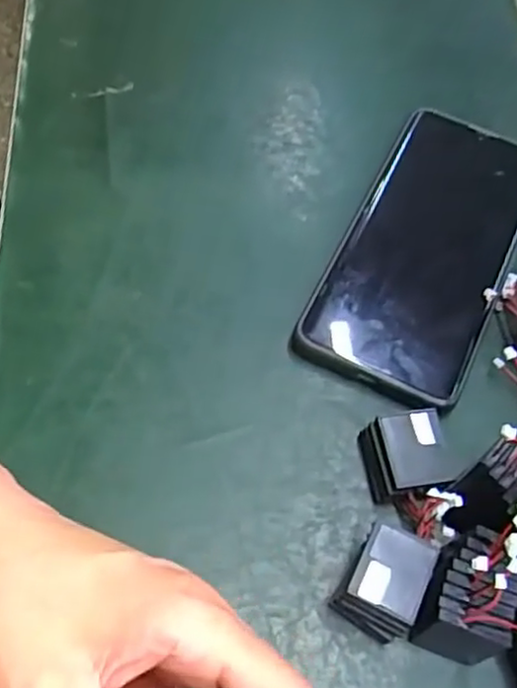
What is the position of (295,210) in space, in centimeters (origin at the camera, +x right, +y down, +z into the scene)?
(1.8, -6.6, 35.1)

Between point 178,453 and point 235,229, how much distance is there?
0.12 m

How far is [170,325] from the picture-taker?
0.31 m

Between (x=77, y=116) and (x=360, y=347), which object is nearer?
(x=360, y=347)

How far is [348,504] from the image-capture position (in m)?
0.28

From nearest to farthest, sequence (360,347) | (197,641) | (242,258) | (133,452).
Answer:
(197,641) → (133,452) → (360,347) → (242,258)

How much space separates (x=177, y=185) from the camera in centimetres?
35.8

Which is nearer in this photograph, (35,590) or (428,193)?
(35,590)

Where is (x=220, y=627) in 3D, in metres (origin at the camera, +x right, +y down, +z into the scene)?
(-0.010, 0.079, 0.187)

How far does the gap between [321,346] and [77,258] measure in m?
0.12

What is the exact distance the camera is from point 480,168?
359 mm

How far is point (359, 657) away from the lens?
0.25m

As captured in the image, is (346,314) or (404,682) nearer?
(404,682)

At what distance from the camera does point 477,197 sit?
1.145 feet

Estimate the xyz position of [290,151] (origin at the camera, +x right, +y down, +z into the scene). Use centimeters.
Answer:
(1.6, -10.0, 37.2)

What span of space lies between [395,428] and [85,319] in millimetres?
145

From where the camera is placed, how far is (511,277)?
0.34 m

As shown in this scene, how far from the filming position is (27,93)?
0.38m

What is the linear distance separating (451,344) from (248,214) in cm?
11.8

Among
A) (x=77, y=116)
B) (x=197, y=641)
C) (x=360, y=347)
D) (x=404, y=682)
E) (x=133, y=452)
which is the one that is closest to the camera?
(x=197, y=641)

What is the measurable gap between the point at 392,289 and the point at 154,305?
0.360ft

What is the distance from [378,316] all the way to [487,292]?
0.171 ft

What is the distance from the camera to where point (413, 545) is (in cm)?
24.9
